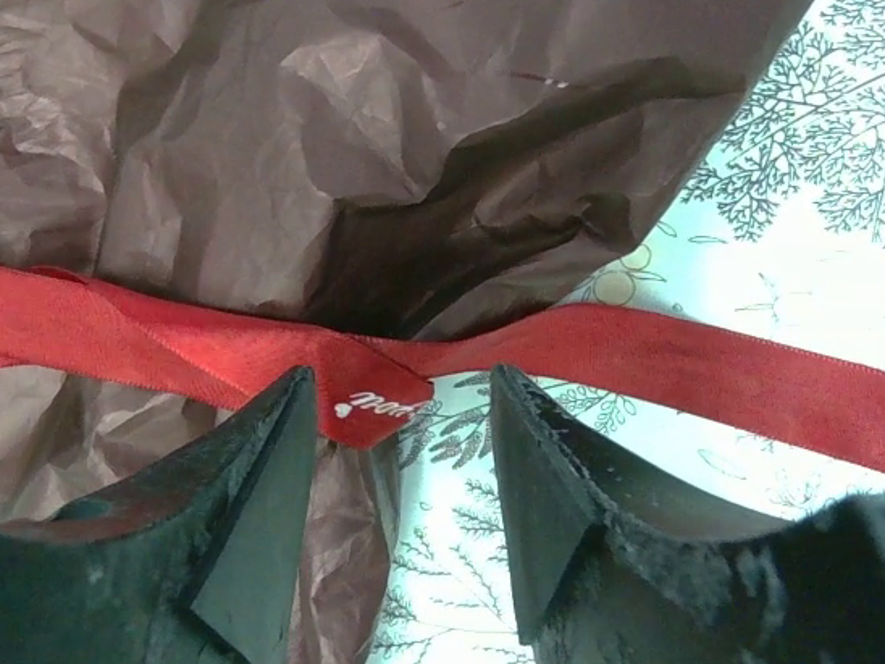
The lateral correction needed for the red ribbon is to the left.
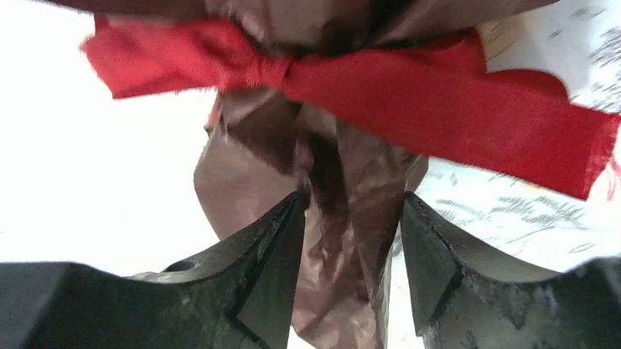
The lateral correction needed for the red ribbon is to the right.
